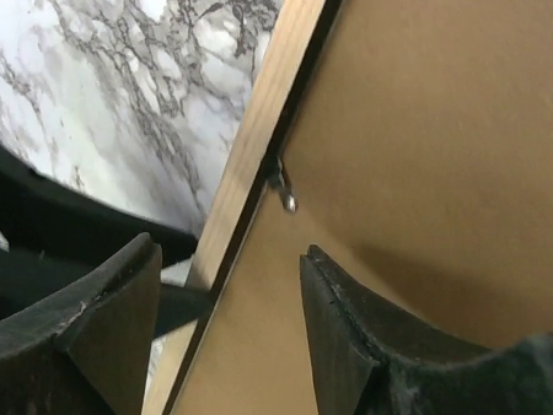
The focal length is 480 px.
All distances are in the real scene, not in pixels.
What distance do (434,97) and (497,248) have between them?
42 mm

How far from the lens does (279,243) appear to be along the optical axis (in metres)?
0.183

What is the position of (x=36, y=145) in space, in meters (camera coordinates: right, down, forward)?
(-0.186, -0.048, 0.360)

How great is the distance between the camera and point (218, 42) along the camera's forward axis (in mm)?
195

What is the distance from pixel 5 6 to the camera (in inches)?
13.48

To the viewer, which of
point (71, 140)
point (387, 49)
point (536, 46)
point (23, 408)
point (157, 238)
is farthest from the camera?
point (71, 140)

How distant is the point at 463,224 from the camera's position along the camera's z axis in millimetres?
132

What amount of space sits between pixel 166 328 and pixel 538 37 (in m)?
0.165

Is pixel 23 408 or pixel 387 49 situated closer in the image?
pixel 23 408

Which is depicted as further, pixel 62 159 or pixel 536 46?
pixel 62 159

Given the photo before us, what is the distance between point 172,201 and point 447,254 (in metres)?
0.149

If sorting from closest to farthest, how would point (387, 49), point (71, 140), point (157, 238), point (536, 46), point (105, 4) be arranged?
point (536, 46) → point (387, 49) → point (157, 238) → point (105, 4) → point (71, 140)

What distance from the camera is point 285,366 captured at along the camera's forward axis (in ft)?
0.648

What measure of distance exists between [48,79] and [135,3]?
4.96 inches

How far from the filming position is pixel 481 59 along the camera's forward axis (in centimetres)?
11.9

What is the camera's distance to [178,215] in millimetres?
245

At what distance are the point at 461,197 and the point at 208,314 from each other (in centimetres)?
12.2

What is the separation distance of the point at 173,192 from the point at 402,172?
135mm

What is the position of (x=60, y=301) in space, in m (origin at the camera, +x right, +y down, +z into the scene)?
(-0.043, 0.019, 0.093)

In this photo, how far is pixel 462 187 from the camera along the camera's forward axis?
0.129 m

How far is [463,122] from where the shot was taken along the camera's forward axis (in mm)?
125

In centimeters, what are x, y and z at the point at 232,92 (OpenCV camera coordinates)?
(-1.8, -4.7, 19.7)
